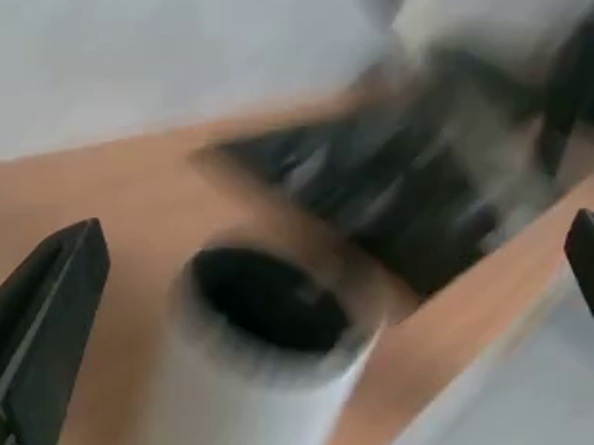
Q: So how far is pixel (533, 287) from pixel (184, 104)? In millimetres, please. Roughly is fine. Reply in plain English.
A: From pixel (533, 287) to pixel (184, 104) it is 625mm.
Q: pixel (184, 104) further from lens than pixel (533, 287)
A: Yes
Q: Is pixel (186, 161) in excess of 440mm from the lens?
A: Yes
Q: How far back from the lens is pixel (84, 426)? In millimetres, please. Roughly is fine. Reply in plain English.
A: Along the camera's viewing axis, pixel (84, 426) is 533mm out.
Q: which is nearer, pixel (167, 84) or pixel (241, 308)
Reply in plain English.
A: Between pixel (167, 84) and pixel (241, 308), the one closer to the camera is pixel (241, 308).
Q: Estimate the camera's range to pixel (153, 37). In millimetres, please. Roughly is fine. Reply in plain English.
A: Relative to the camera, pixel (153, 37) sits at a depth of 924mm.
